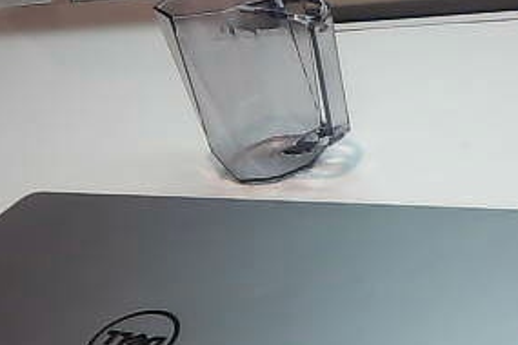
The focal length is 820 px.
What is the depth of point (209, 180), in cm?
49.6
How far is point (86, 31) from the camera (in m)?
0.84
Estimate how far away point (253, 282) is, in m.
0.35
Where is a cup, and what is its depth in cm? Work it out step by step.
Pixel: (251, 33)
Edge pixels: (192, 99), (335, 41)
Size in the image = √((335 − 192)² + (99 − 41)²) = 154 px
Real size ≈ 8.5 cm
Depth = focal length × real size ÷ size in the image = 820 × 8.5 ÷ 154 = 45.3 cm
